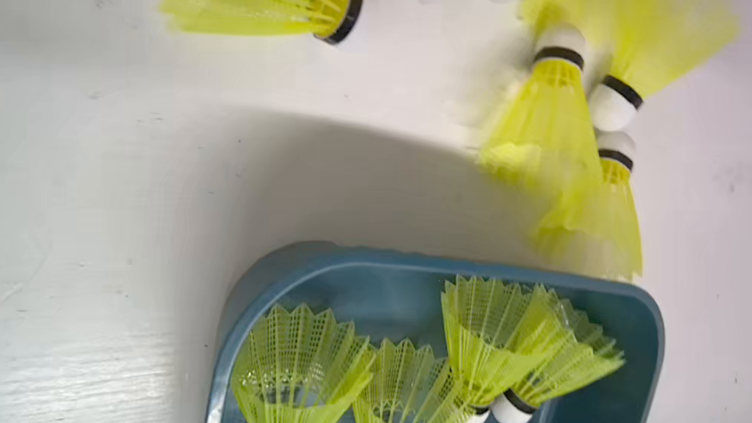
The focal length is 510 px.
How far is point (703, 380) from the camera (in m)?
0.45
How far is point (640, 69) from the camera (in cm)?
27.6
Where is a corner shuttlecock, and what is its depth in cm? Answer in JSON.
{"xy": [504, 331], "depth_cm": 26.4}
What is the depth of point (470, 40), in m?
0.25
